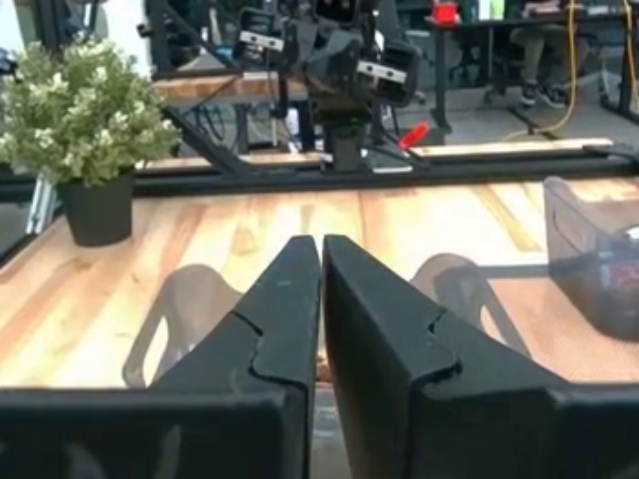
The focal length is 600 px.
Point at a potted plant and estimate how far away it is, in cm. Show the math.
Position in the image: (81, 124)
Endpoints: (46, 179), (137, 75)
Apparent size = sqrt((137 - 46)^2 + (179 - 75)^2) = 138 px
True size: about 13.6 cm
Distance from the camera = focal length * true size / apparent size = 600 * 13.6 / 138 = 59.1 cm
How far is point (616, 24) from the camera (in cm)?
451.5
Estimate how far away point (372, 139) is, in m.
0.794
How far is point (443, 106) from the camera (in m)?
4.667
